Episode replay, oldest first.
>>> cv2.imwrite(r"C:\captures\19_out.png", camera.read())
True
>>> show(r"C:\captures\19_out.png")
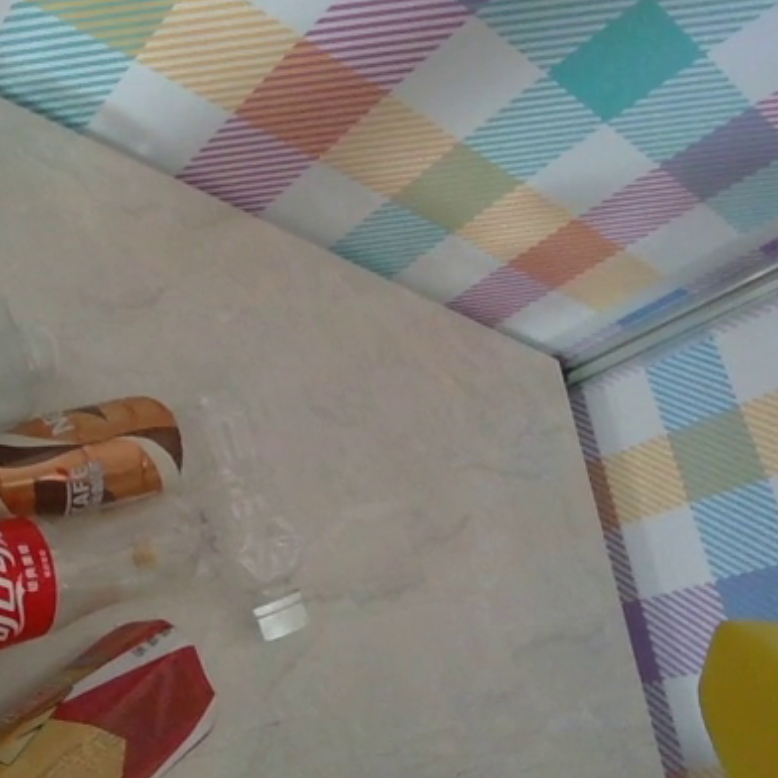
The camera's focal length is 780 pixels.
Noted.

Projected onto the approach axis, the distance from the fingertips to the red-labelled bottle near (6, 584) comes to 8.5 inches.
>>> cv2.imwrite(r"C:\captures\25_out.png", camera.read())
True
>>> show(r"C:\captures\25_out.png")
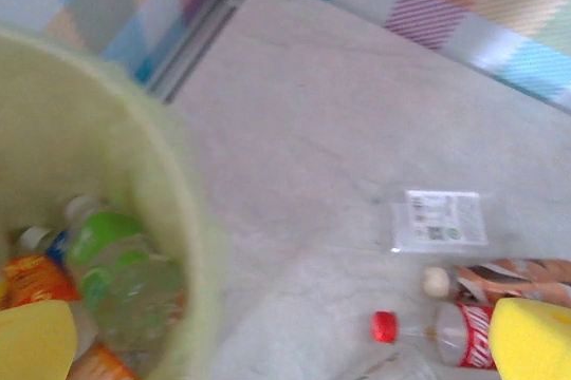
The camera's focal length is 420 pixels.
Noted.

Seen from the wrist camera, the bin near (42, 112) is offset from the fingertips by 5.5 inches to the left.
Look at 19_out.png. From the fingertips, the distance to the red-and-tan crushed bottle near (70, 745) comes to 12.1 inches.
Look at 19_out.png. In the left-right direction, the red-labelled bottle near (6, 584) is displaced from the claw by 5.5 inches to the left.
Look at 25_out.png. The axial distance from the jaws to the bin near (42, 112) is 6.5 inches.
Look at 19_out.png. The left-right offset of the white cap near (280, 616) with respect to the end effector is 0.6 inches to the left.
